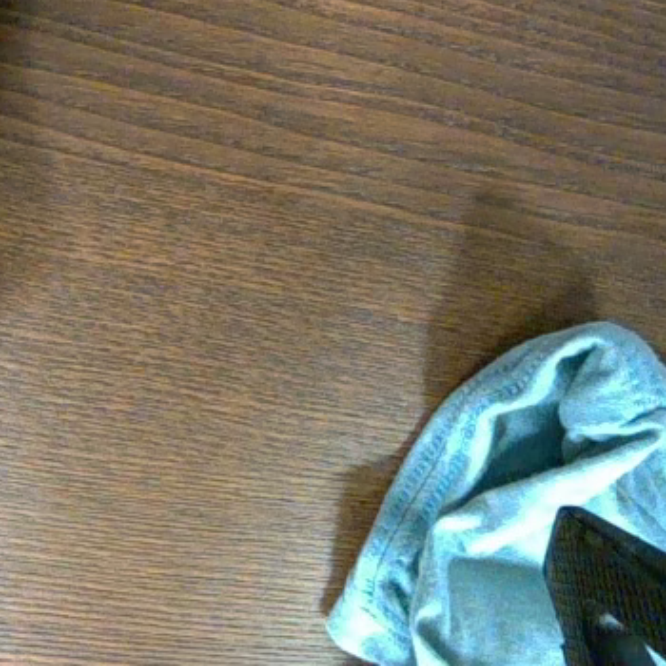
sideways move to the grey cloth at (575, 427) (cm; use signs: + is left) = -7.9
